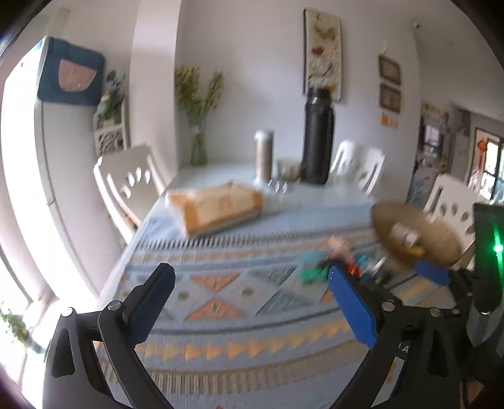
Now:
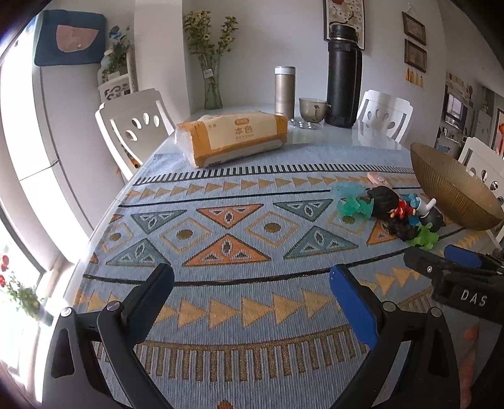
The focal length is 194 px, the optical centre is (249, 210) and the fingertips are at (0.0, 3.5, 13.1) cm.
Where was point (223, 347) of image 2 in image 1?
[216, 372]
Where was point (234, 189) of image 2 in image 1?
[219, 259]
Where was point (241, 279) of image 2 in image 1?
[226, 329]
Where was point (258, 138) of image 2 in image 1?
[237, 212]
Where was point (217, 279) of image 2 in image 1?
[209, 329]
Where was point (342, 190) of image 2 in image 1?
[305, 257]
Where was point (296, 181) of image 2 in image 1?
[268, 250]
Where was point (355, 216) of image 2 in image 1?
[314, 278]
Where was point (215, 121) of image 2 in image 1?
[203, 200]
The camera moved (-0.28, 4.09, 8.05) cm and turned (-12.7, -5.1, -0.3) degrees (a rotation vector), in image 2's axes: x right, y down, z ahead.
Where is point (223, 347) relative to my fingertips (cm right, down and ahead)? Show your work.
Same point in image 1: (216, 372)
Lens distortion: too large to triangulate
Depth by eye ≈ 11.6 cm
Right of the camera ≈ -2.0 cm
Down from the camera ≈ 10.1 cm
Offset = (right, down, depth) - fingertips = (-2.0, 10.1, 11.6) - (0.0, 3.5, 13.1) = (-2.0, 6.6, -1.5) cm
Between the fingers? no
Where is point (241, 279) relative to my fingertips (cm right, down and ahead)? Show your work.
Same point in image 1: (226, 329)
Lens distortion: too large to triangulate
Depth by eye ≈ 16.5 cm
Right of the camera ≈ -0.8 cm
Down from the camera ≈ 6.1 cm
Offset = (right, down, depth) - fingertips = (-0.8, 6.1, 16.5) - (0.0, 3.5, 13.1) = (-0.8, 2.6, 3.4) cm
Between the fingers? no
